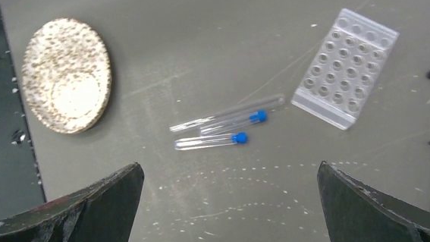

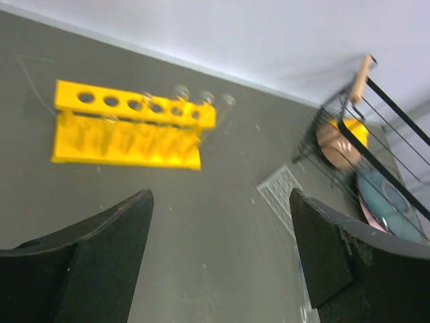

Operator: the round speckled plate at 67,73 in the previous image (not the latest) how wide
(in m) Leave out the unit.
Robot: 0.121
